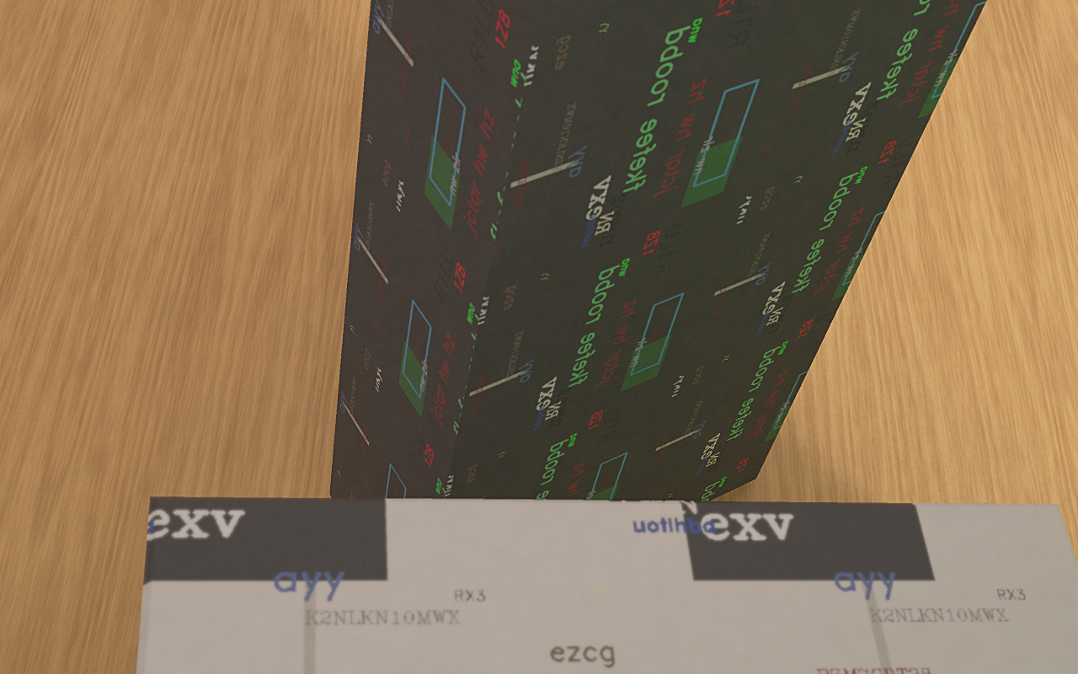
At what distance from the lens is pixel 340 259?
383mm

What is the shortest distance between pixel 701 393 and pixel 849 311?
0.104 meters

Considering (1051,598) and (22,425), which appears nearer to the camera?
(1051,598)

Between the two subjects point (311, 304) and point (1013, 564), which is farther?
point (311, 304)

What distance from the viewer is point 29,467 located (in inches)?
13.21

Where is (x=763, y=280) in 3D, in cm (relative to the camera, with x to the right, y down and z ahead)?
(4.0, -1.0, 28.3)

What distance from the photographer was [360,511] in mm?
148

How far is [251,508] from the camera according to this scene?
14.6cm

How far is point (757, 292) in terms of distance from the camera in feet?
0.936

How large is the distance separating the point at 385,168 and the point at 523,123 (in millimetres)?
49

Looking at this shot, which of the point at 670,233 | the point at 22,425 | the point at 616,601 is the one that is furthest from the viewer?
the point at 22,425

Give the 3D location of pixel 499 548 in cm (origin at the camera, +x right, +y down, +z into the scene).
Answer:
(-0.4, 2.0, 14.8)

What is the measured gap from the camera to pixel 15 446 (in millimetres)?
338

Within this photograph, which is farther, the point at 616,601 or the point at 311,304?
the point at 311,304

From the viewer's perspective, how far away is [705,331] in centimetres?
28.6

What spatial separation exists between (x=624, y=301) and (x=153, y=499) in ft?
0.413

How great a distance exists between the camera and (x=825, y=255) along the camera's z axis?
11.38 inches

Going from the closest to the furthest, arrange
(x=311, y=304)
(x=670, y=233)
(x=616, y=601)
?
(x=616, y=601), (x=670, y=233), (x=311, y=304)

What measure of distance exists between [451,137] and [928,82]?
85 mm

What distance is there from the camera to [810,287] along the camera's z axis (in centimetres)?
29.6

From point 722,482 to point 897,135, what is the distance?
108mm

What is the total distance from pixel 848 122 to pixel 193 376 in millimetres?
169

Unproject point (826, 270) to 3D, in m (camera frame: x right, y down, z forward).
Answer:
(0.054, -0.012, 0.294)
